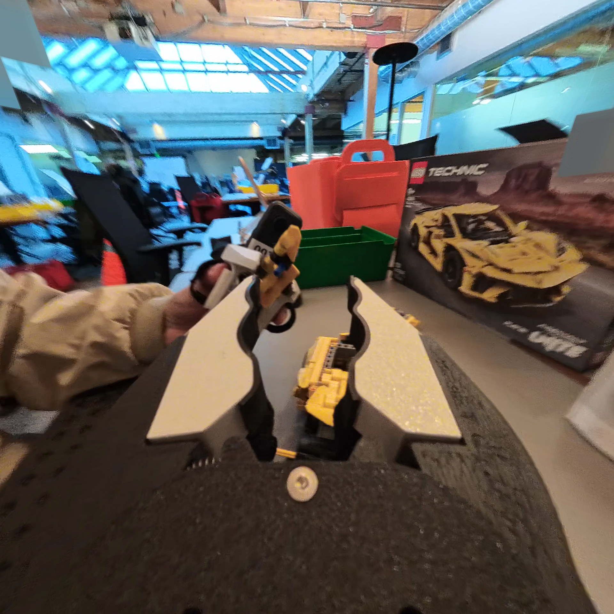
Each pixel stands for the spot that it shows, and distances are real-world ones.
Please give distance of the spot at pixel 145,80 from the spot at pixel 551,68. -> 6.59 meters
the spot at pixel 522,64 vs the spot at pixel 526,137, which is further away -> the spot at pixel 522,64
Is the spot at pixel 297,453 nearer than 0.08 meters to the camera or not? -> no
What is the direct line distance between the spot at pixel 526,137 and the spot at pixel 522,64? -> 3.70 meters
is the spot at pixel 359,240 closer than 1.6 meters to the camera -> yes
From the camera, how far is the spot at pixel 551,68? -> 3.25 meters
